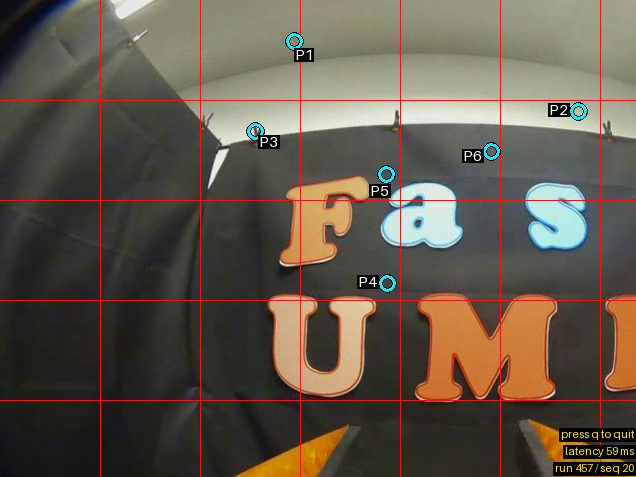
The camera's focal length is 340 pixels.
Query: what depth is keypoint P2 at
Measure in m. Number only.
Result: 1.56
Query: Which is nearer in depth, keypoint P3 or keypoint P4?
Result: keypoint P4
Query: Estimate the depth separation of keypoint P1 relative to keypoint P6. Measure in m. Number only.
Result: 1.30
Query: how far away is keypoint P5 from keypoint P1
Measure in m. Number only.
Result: 2.04
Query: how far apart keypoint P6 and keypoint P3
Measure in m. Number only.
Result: 0.89
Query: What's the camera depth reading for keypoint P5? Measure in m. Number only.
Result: 0.96
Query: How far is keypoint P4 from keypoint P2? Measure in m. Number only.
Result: 2.04
